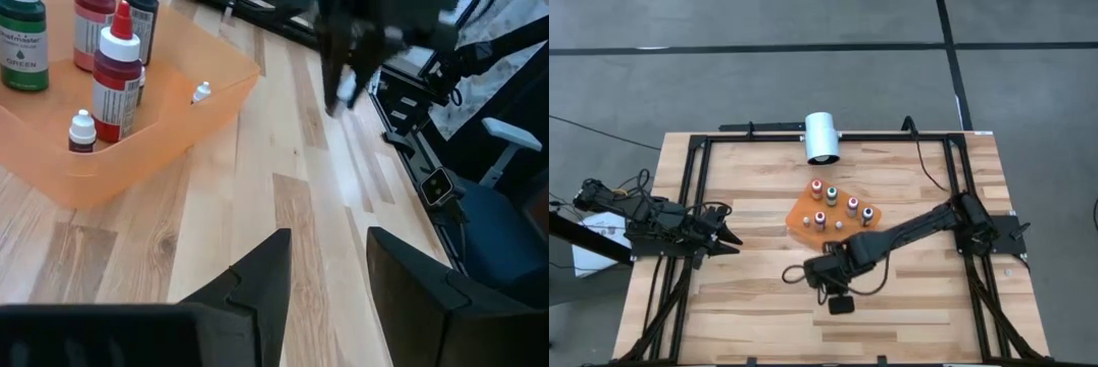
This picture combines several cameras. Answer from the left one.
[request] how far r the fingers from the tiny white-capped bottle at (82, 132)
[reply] I estimate 24.0 centimeters.
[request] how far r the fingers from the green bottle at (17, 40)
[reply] I estimate 32.6 centimeters.
